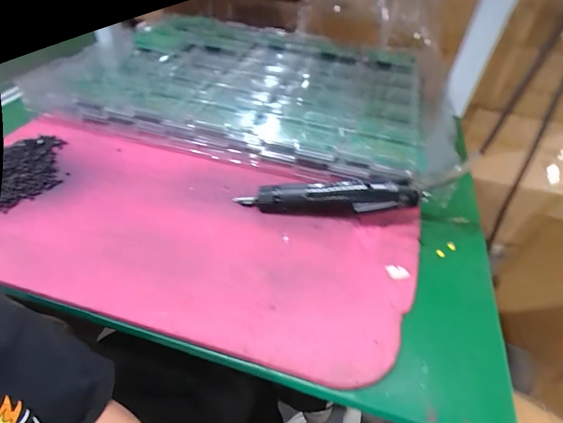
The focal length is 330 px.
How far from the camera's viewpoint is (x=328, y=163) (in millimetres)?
454

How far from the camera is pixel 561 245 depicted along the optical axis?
81.7 centimetres

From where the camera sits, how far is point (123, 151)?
512mm

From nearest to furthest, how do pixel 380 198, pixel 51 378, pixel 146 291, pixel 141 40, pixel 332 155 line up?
pixel 51 378
pixel 146 291
pixel 380 198
pixel 332 155
pixel 141 40

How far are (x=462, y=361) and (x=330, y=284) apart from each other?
0.139m

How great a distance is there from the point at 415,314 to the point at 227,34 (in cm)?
67.9

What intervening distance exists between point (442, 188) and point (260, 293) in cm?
25.8

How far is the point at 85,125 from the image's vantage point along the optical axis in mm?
544

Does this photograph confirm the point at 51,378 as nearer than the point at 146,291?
Yes

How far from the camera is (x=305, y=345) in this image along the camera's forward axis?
0.311 meters

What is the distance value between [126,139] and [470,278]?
1.701 feet

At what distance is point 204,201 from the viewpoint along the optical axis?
45.4cm

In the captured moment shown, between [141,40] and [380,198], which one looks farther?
[141,40]

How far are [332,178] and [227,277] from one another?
197 mm

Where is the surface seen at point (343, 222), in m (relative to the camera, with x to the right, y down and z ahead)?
(0.078, 0.014, 0.415)

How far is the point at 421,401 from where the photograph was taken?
0.938ft

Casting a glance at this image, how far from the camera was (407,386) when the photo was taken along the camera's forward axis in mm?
293

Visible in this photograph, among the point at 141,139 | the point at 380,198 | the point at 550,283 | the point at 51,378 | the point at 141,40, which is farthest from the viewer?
the point at 550,283

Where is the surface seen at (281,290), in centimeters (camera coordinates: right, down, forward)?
(0.0, 8.4, 35.1)

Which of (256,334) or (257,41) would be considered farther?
(257,41)

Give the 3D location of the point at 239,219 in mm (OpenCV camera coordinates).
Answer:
(-54, 10, 426)

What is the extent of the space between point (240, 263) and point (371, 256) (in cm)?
14.9

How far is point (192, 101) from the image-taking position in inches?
21.95
